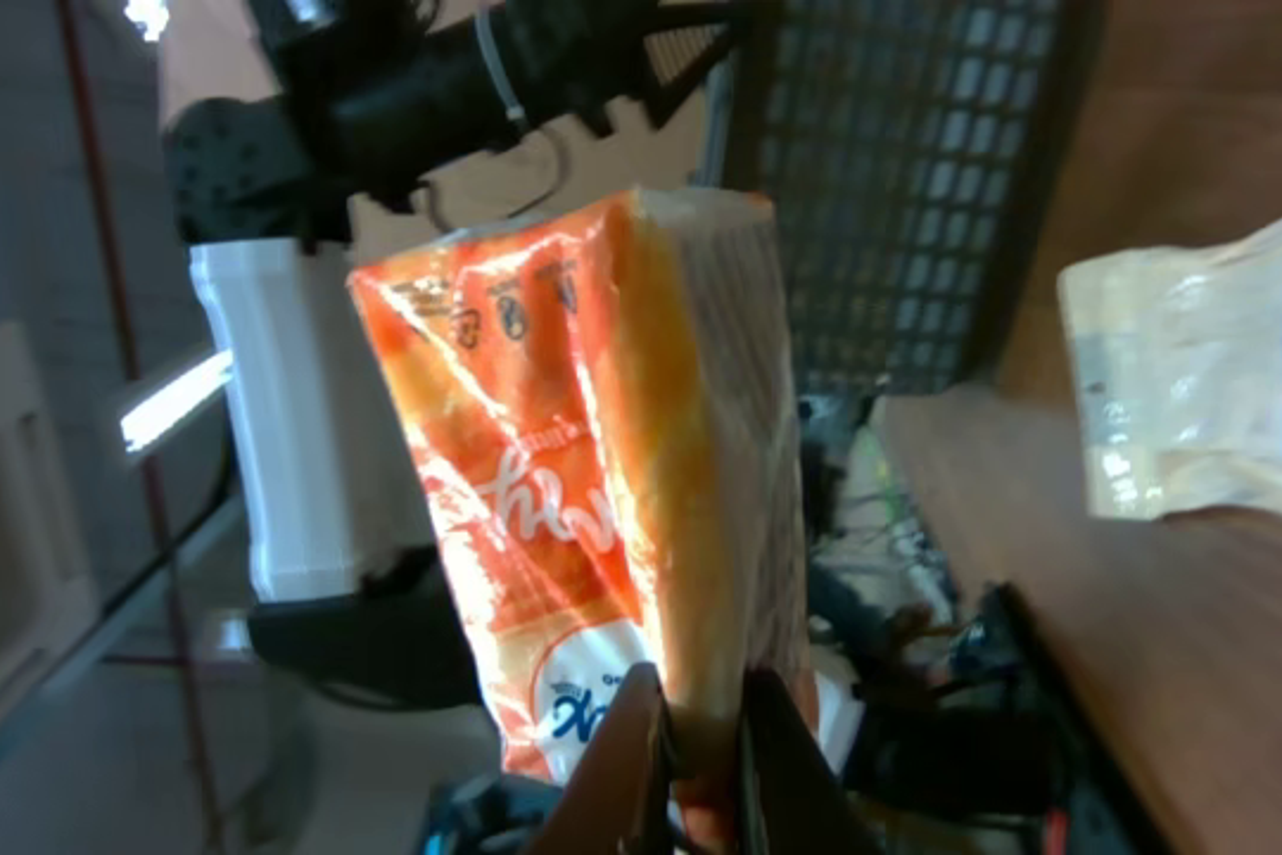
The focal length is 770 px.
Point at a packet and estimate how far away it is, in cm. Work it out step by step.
Pixel: (599, 459)
Endpoints: (555, 223), (697, 801)
Size in the image = √((697 - 555)² + (801 - 223)²) = 595 px
Real size ≈ 6.4 cm
Distance from the camera = focal length · real size / size in the image = 770 · 6.4 / 595 = 8.3 cm
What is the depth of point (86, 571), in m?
3.305
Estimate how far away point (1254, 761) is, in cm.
34.5
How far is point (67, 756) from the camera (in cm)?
320.5
